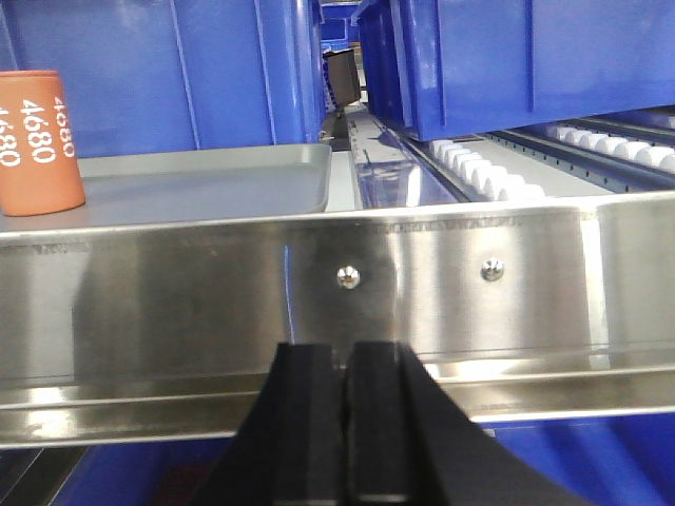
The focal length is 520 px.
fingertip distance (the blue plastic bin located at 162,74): 392 mm
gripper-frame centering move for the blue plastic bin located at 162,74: 143 mm left, 39 mm up
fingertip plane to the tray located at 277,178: 291 mm
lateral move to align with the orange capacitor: 172 mm left
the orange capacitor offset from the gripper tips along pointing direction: 200 mm
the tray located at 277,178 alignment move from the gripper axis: 43 mm left, 32 mm down
